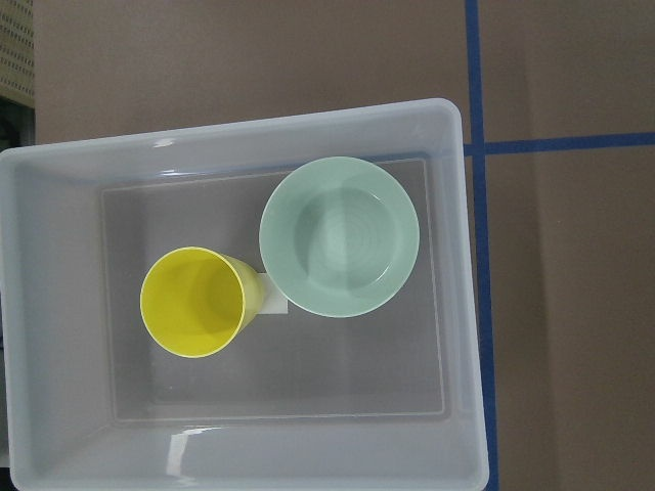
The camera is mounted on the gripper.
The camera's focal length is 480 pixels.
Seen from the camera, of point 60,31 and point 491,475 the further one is point 60,31.
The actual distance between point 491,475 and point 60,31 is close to 54.2 cm.
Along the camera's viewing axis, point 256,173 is 40.7 cm out.
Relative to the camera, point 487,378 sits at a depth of 38.0 cm.
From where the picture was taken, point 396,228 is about 38.3 cm away.
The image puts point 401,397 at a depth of 38.9 cm.
